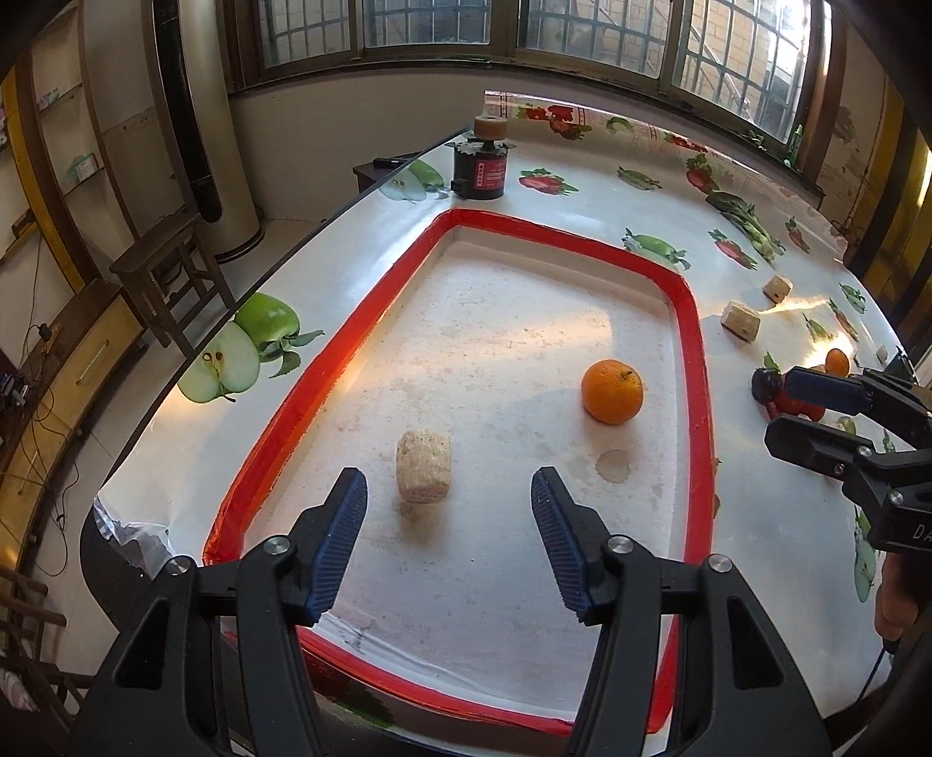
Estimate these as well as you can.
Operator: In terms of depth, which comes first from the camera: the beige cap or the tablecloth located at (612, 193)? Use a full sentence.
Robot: Comparing the beige cap with the tablecloth, the nearer to the camera is the beige cap.
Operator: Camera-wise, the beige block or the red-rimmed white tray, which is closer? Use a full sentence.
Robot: Of the beige block and the red-rimmed white tray, the shallower in depth is the beige block.
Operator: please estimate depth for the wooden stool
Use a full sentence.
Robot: Along the camera's viewing axis, the wooden stool is 0.924 metres out.
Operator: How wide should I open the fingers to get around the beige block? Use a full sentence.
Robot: In reality, the beige block is 0.024 metres wide.
